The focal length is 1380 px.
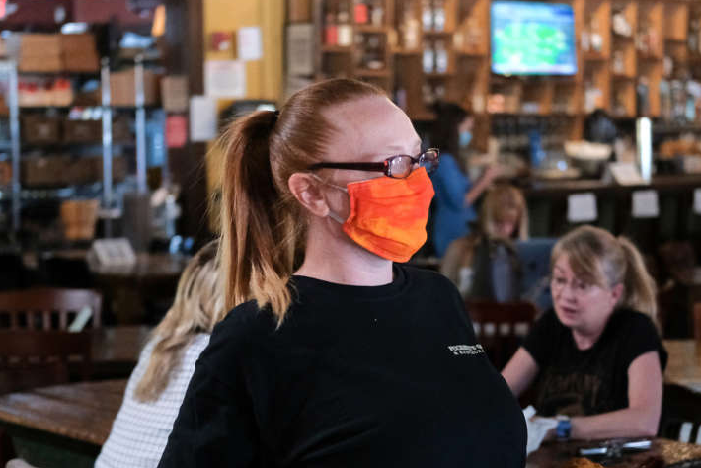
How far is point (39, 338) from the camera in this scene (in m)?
4.65

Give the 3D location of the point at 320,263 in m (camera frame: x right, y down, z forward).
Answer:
(-0.04, 0.04, 1.79)

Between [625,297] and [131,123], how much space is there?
284 inches

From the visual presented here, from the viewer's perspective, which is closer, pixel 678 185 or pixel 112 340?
pixel 112 340

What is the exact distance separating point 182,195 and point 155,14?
5.92 ft

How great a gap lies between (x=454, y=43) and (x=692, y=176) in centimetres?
237

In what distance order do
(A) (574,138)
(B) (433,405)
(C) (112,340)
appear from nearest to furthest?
(B) (433,405)
(C) (112,340)
(A) (574,138)

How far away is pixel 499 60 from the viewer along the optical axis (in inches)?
440

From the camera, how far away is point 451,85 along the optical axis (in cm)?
1115

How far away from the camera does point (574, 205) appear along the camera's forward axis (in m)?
8.98

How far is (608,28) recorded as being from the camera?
39.0 ft

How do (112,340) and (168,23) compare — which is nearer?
(112,340)

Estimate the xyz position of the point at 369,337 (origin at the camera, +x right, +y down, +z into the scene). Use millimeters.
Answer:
(24, 129, 1717)

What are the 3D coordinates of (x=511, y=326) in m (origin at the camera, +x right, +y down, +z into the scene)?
(0.59, 0.34, 5.00)

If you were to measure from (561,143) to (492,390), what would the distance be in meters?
10.1

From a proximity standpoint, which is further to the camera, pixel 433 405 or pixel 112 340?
pixel 112 340

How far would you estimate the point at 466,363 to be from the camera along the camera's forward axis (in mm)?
1758

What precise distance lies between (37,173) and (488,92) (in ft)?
11.9

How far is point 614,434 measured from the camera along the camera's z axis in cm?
343

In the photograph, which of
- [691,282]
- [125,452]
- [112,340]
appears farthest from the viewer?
[691,282]

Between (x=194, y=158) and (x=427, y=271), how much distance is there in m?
7.89

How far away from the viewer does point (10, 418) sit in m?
3.89

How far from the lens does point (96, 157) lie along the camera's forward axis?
10.6 m
